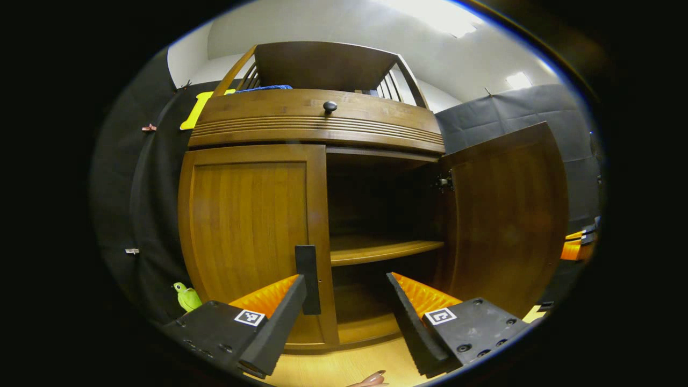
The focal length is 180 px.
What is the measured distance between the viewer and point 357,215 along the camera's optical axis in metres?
0.678

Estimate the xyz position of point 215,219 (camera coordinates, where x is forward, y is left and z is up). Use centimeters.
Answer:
(23.5, 21.8, -4.5)

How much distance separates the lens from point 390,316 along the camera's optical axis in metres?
0.420

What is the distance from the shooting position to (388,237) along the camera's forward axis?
49.3cm

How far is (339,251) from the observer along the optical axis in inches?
13.71

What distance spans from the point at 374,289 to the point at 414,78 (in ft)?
3.190

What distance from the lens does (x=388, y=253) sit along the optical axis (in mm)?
318

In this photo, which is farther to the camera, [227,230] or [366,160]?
[366,160]

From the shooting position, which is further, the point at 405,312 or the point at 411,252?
the point at 411,252

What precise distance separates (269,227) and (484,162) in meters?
0.409

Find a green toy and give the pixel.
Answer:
(186, 295)

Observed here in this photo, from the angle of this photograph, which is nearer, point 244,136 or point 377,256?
point 244,136

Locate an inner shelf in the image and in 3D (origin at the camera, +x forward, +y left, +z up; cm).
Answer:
(376, 250), at (35.1, -7.3, -13.4)

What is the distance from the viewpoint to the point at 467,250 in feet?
0.886

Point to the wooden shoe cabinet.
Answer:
(317, 121)

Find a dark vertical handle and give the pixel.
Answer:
[307, 279]

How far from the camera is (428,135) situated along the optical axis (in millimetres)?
351

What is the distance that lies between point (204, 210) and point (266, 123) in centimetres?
21.2

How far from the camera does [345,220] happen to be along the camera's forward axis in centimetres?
66.7

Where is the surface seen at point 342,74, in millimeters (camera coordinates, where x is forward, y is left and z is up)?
(610, 1, 637)

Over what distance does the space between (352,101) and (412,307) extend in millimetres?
396
